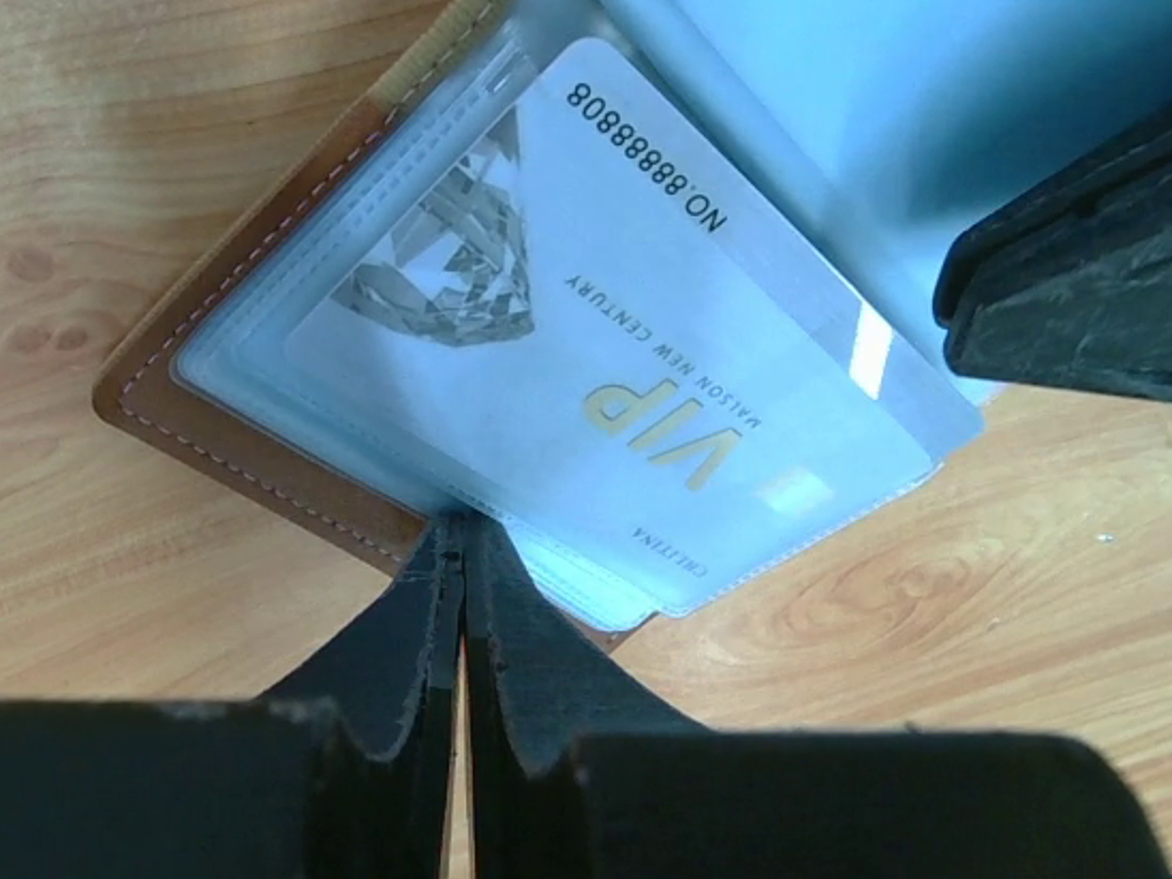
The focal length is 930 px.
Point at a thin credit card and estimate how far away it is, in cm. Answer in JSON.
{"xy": [595, 343], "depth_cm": 11.9}
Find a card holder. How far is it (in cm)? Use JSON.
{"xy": [311, 375], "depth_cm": 12.0}
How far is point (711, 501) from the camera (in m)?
0.139
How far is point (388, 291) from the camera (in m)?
0.112
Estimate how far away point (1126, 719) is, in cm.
22.6
